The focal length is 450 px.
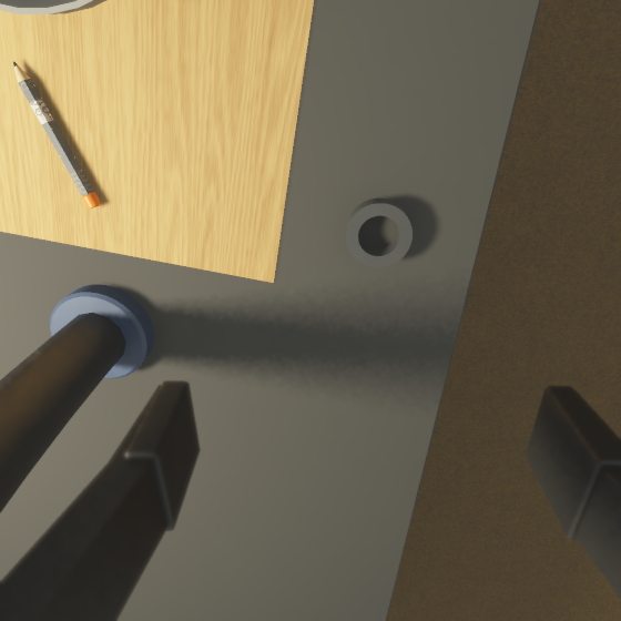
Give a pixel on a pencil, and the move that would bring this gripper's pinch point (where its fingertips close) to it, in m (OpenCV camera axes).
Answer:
[57, 138], offset (-0.206, -0.159, 0.232)

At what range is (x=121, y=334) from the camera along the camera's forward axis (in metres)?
0.40

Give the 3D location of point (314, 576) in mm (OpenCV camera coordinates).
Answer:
(5, 328, 555)

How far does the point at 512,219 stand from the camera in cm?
111.2

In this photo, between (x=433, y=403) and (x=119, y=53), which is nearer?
(x=119, y=53)

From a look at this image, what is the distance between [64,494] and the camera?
1.736 feet

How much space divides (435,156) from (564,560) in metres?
1.82

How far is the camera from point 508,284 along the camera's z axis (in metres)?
1.19

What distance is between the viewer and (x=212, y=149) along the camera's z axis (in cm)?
34.6

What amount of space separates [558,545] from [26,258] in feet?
6.06

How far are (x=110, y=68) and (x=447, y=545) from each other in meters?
1.77

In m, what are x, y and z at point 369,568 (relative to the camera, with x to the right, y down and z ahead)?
(0.071, 0.310, 0.541)

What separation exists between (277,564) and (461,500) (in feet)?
3.84

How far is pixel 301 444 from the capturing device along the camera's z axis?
466mm

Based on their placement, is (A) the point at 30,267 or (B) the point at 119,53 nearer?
(B) the point at 119,53

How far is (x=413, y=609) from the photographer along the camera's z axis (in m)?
1.80

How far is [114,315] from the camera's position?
15.52 inches

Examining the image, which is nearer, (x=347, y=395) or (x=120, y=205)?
(x=120, y=205)
